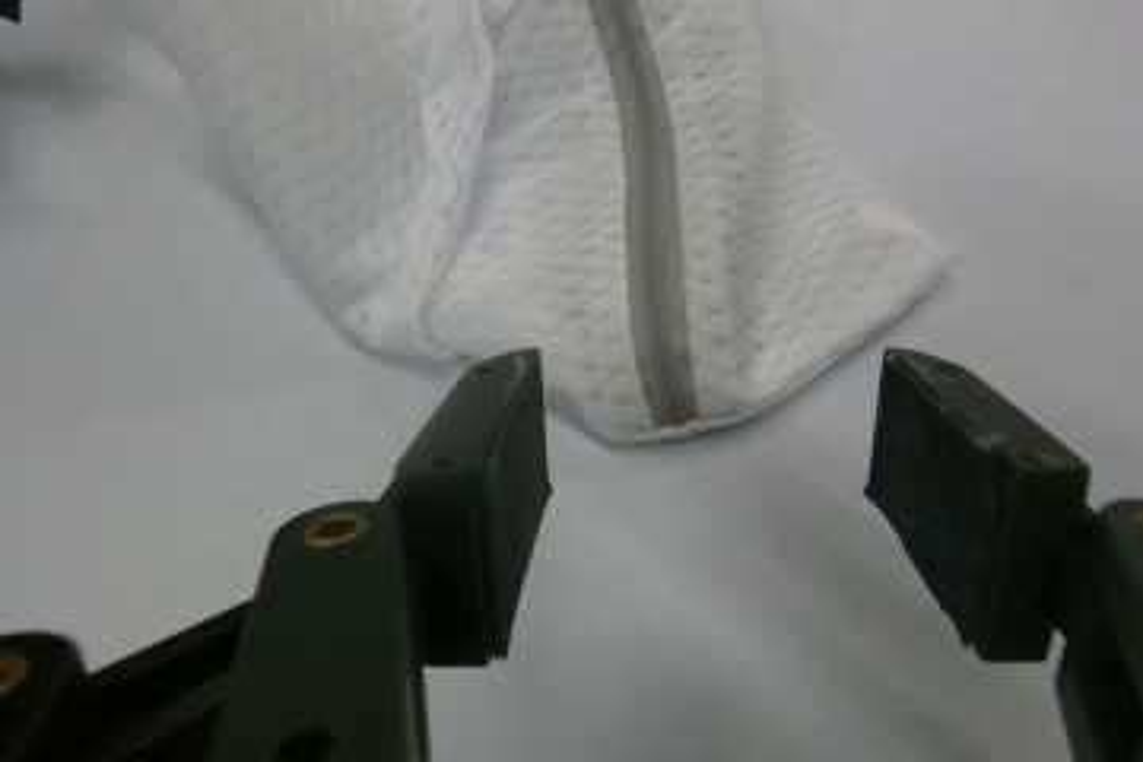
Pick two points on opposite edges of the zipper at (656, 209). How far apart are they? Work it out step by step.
True size ≈ 1.3 cm
Edge pixels: (625, 214), (679, 207)
Size in pixels = √((679 - 625)² + (214 - 207)²) = 54 px
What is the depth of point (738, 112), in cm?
16.7
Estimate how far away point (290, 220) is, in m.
0.169
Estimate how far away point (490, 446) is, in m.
0.075
